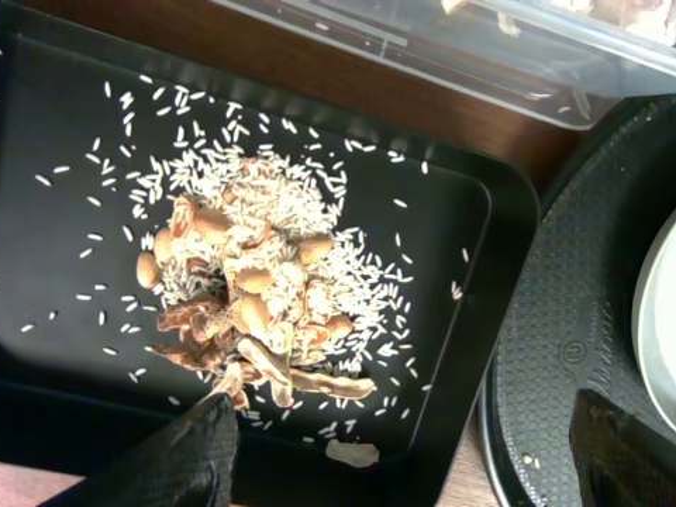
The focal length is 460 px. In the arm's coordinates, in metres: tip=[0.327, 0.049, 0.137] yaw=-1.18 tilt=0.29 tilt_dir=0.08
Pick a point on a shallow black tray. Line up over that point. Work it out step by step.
Shallow black tray: at (41, 380)
Spot straight below the gripper: (380, 270)
Error right in the image ≈ -0.173 m
Error up in the image ≈ -0.057 m
Image right, in the arm's axes = (cos(yaw), sin(yaw)) = (cos(-1.18), sin(-1.18)) = (0.381, -0.925)
Image up, in the arm's axes = (-sin(yaw), cos(yaw)) = (0.925, 0.381)
Move = error right · image right + error up · image up = -0.173 · (0.381, -0.925) + (-0.057) · (0.925, 0.381) = (-0.119, 0.138) m
Target = tip + move = (0.327, 0.049) + (-0.119, 0.138) = (0.208, 0.187) m
Length of the move = √((-0.119)² + 0.138²) = 0.182 m
Lined up before moving (within 0.02 m)? 0.182 ≥ 0.02, so no
